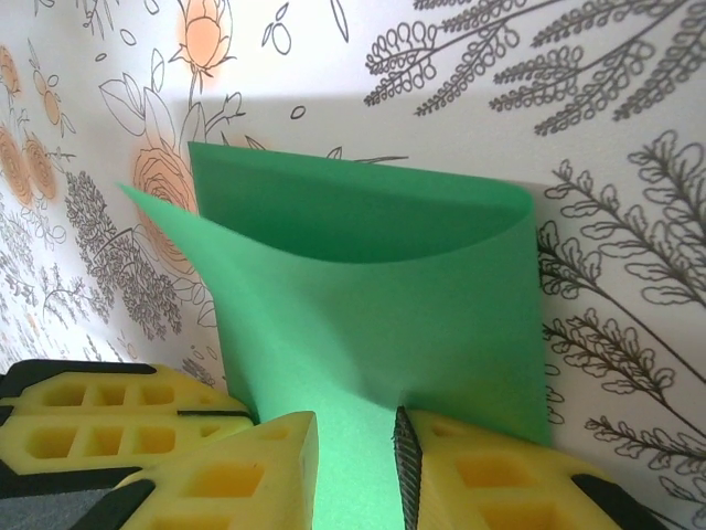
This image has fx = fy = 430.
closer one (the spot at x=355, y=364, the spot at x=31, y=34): spot at x=355, y=364
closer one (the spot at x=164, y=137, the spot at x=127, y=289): spot at x=164, y=137
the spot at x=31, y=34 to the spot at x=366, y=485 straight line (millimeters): 185
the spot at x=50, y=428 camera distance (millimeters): 109
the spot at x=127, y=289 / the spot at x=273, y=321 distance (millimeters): 91
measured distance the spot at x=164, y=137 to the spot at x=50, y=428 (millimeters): 82
